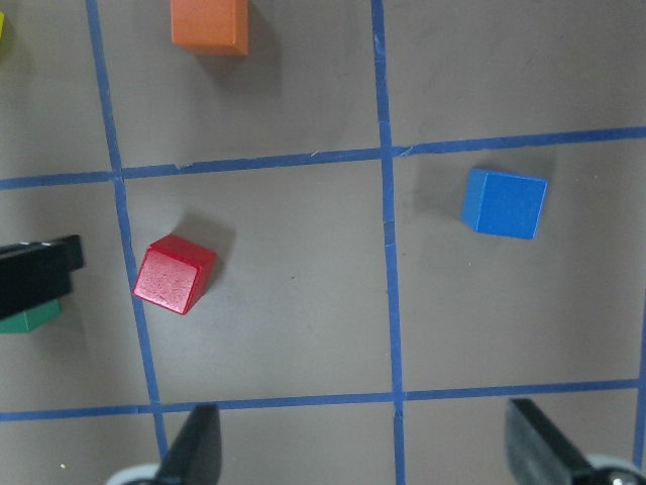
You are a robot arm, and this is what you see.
lateral delta fingertips to the blue block at pixel (503, 202)
Roughly is fine.
right 13 cm
Is the green block at pixel (23, 322) less than 50 cm away from the gripper tips or not? Reply YES or NO.
YES
Should you shift left or right to be lined up with the red block at pixel (176, 267)?
left
Point the gripper at the blue block at pixel (503, 202): going by the camera picture, up or down?
up
On the wrist camera, does the arm need to shift up or down to be pointed dead at the red block at pixel (176, 267)?
up
